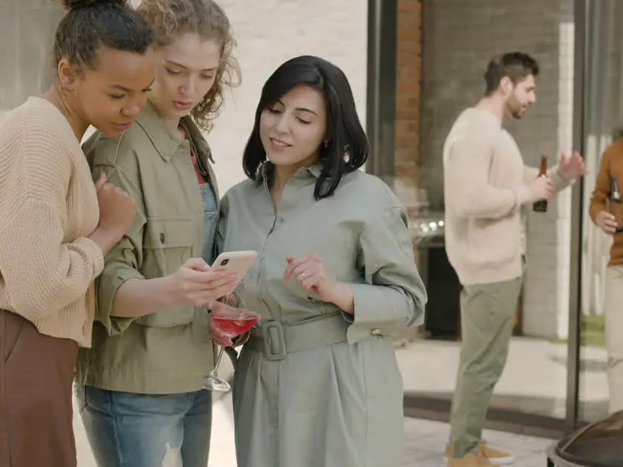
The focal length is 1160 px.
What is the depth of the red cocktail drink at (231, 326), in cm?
225.4
